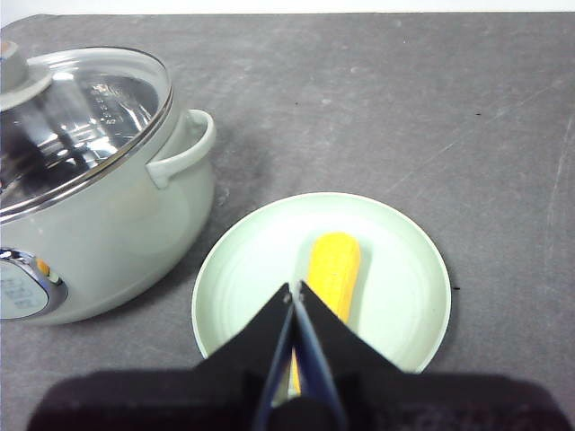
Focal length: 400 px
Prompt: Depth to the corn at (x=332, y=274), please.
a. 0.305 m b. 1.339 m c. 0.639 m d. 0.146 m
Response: a. 0.305 m

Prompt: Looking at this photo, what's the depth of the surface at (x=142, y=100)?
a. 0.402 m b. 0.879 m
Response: a. 0.402 m

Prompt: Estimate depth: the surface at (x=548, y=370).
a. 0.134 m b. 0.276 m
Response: b. 0.276 m

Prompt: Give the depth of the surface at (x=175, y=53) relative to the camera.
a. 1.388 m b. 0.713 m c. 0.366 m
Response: b. 0.713 m

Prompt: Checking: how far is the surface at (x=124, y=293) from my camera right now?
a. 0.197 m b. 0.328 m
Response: b. 0.328 m

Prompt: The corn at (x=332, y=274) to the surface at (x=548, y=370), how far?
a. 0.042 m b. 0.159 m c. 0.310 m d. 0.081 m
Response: b. 0.159 m

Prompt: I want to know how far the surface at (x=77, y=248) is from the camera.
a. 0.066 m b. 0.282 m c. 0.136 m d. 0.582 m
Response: b. 0.282 m

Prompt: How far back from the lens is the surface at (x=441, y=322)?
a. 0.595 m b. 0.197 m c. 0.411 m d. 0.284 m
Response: d. 0.284 m

